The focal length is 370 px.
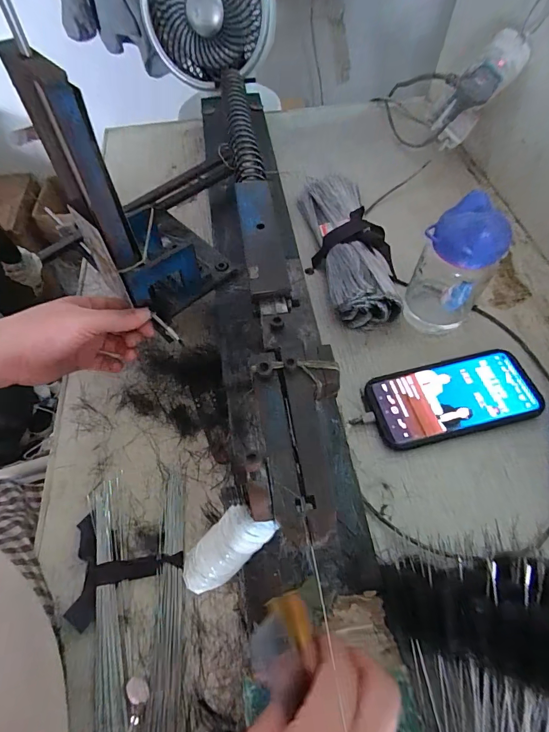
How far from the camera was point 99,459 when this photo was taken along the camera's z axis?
0.37m

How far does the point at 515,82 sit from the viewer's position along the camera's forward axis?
46.5 centimetres

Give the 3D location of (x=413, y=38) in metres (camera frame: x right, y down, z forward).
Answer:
(0.373, -0.877, 1.000)

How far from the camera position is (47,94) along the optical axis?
0.22 m

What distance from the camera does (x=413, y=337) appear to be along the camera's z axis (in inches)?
16.58

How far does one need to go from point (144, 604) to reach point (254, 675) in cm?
11.2

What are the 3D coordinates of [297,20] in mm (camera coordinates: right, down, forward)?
(66, -970, 1053)

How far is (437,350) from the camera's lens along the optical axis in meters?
0.41

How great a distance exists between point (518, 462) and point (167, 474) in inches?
13.05

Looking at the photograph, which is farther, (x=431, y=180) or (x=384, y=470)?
(x=431, y=180)

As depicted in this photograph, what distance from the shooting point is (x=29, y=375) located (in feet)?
1.00

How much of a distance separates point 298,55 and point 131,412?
4.265 feet

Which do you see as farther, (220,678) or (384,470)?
(384,470)

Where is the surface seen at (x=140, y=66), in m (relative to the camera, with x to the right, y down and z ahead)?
(-0.355, -0.793, 0.997)

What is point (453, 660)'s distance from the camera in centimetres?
23.2

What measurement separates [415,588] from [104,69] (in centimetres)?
136.9

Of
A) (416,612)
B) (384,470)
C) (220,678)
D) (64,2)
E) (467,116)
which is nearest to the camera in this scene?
(416,612)

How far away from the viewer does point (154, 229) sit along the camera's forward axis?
40.0 centimetres

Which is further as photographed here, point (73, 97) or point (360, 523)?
point (360, 523)

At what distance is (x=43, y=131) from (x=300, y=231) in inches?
14.55

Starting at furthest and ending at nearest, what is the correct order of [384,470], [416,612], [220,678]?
[384,470] → [220,678] → [416,612]

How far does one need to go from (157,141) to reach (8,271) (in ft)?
1.36

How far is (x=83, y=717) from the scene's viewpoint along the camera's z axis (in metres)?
0.27
